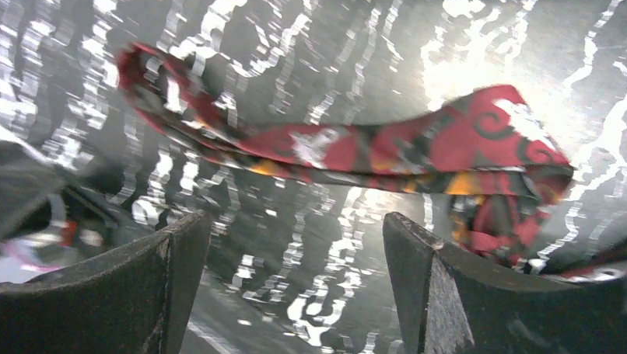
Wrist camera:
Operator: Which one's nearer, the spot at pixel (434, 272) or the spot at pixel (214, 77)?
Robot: spot at pixel (434, 272)
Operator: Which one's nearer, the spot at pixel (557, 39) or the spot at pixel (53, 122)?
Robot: spot at pixel (557, 39)
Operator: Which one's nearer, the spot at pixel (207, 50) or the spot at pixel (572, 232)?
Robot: spot at pixel (572, 232)
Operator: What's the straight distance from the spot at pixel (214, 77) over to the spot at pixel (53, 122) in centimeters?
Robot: 23.4
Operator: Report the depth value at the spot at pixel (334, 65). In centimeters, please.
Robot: 27.6
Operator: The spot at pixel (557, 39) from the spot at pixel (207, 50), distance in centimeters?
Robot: 27.8
